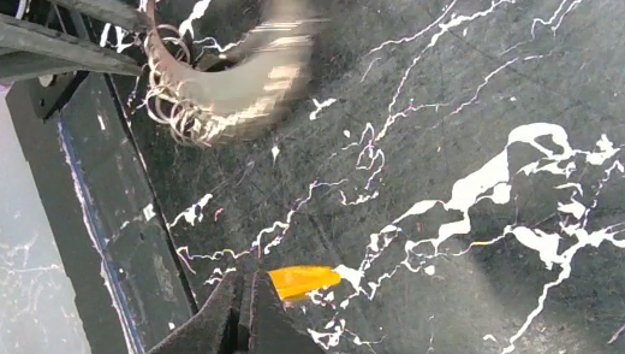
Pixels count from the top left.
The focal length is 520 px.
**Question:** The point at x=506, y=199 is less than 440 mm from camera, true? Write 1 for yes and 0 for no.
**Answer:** 1

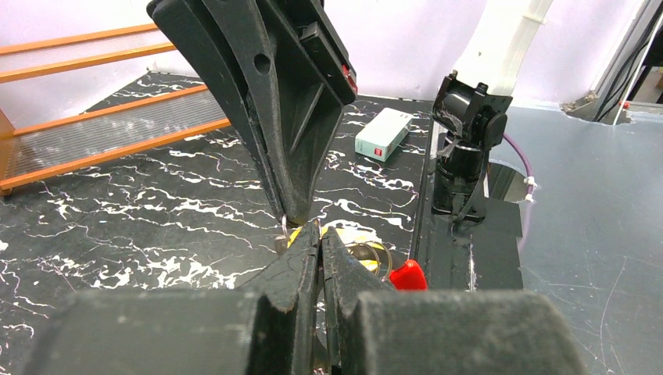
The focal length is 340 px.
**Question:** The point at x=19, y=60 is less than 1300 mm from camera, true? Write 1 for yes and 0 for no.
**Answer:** 1

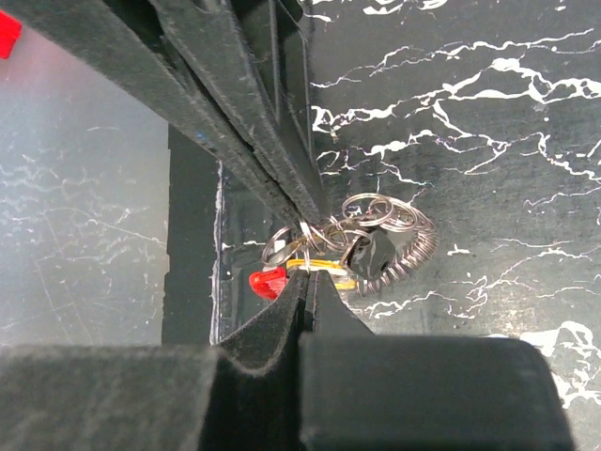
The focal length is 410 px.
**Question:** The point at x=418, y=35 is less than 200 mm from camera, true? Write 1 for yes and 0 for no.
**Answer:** 0

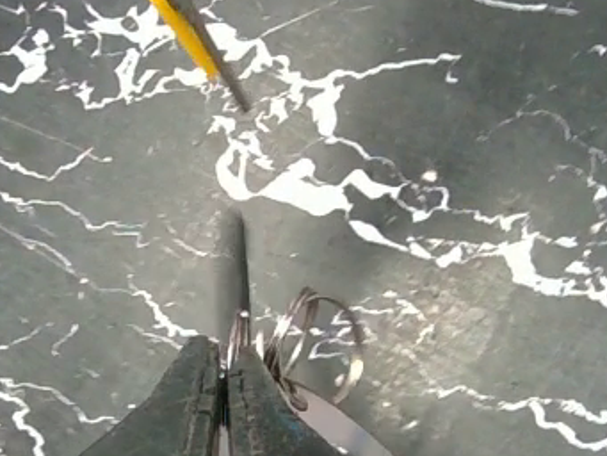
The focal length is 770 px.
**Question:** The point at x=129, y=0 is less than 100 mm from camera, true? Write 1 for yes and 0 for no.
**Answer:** 0

